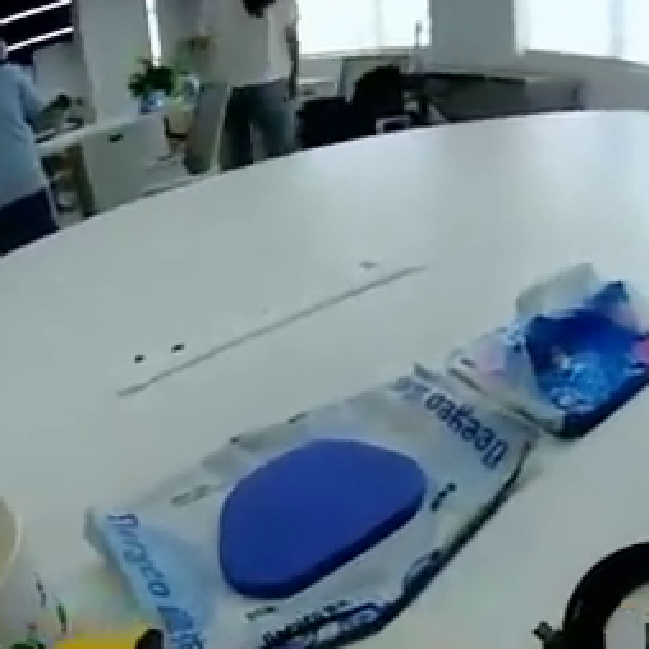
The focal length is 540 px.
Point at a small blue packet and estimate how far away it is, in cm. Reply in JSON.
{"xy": [576, 351], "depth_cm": 34.7}
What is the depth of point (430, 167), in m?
0.808
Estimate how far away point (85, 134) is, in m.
2.348
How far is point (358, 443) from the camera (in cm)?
29.4
